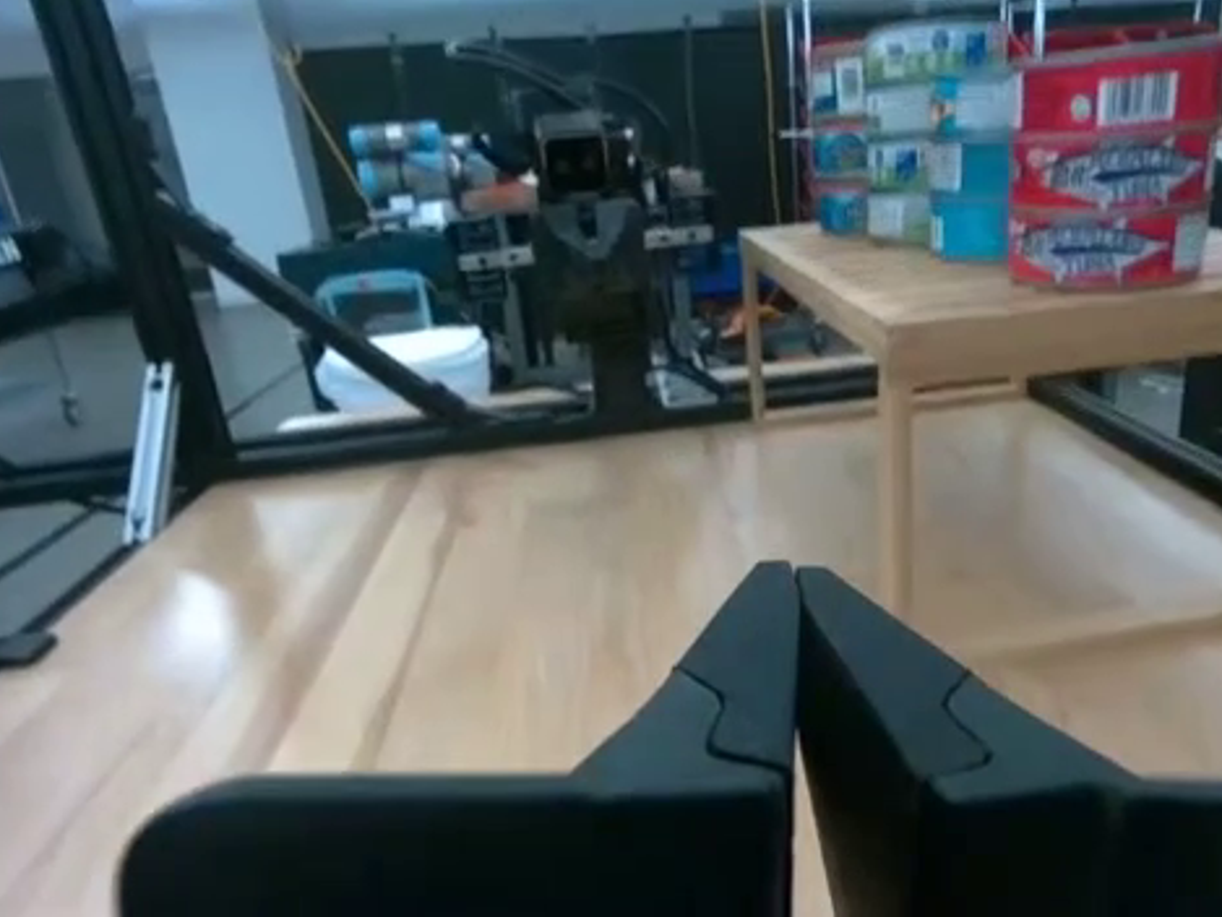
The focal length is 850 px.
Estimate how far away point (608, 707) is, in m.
0.39
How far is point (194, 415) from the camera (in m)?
0.70
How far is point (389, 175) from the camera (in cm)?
314.8
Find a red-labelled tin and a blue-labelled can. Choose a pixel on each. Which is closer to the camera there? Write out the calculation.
Red-labelled tin: at (1085, 251), depth: about 35.6 cm
Blue-labelled can: at (967, 217), depth: about 44.8 cm
Depths: 35.6 < 44.8
Closer to the camera: red-labelled tin
